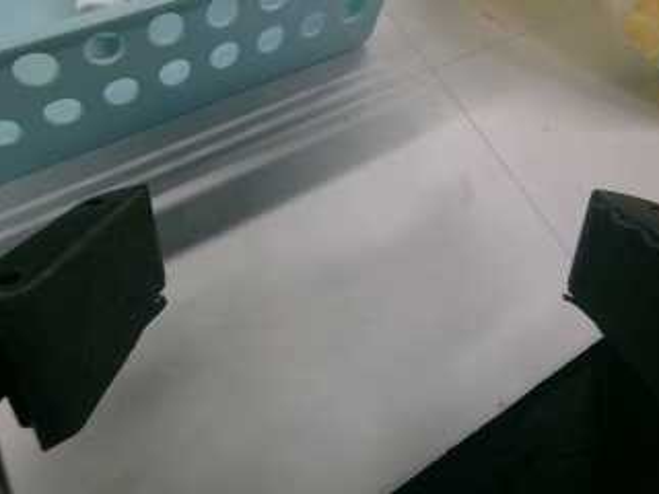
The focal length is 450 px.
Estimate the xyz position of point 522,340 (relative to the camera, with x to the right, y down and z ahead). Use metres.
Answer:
(0.058, 0.028, 0.134)

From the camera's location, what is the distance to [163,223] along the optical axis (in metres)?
0.130

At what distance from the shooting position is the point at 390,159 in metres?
0.150

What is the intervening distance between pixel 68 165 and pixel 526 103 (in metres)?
0.158

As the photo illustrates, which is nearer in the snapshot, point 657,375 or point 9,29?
point 657,375

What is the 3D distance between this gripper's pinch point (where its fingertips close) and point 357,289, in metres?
0.030

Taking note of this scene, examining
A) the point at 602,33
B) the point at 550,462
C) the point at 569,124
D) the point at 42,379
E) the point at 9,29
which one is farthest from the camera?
the point at 602,33

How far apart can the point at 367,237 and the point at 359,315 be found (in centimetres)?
2.5

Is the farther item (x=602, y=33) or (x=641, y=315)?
(x=602, y=33)

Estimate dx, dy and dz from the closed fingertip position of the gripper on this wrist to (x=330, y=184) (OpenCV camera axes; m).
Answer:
(-0.006, -0.015, 0.035)

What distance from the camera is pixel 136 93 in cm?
12.2

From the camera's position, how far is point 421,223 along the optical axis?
0.469 ft

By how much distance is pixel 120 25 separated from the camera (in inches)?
3.90

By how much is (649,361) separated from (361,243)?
8.0cm

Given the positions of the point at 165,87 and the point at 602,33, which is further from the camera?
the point at 602,33

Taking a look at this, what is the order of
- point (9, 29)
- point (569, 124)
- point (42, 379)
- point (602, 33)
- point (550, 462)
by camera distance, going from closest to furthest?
1. point (42, 379)
2. point (550, 462)
3. point (9, 29)
4. point (569, 124)
5. point (602, 33)

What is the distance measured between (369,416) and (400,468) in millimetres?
15

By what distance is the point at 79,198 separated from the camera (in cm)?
12.9

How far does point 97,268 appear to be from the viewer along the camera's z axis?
0.071 meters

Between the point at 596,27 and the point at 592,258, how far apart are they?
15.7 cm

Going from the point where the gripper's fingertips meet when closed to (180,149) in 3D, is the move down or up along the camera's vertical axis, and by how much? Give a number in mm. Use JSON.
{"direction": "up", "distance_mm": 26}

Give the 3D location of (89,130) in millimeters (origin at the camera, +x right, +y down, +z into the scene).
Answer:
(-67, -33, 125)

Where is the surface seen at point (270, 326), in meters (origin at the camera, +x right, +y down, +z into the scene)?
(-0.016, 0.022, 0.124)

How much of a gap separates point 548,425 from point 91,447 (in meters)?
0.121

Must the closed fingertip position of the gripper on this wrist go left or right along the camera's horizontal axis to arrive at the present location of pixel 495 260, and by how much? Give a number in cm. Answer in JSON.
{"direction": "right", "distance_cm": 4.7}

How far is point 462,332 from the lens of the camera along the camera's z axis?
13.2 centimetres

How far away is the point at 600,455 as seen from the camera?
0.123m
